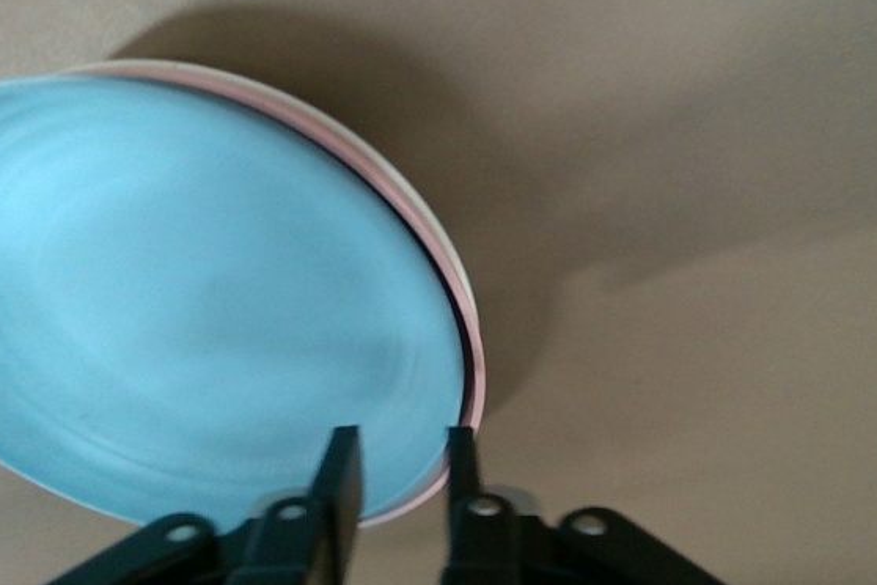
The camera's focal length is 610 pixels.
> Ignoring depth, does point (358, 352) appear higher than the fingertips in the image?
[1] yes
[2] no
1
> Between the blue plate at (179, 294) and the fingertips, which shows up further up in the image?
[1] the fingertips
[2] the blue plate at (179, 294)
2
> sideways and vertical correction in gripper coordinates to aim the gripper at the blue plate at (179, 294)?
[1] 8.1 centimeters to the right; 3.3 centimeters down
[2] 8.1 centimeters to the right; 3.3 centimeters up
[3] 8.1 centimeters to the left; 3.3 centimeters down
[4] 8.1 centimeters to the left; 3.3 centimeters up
4
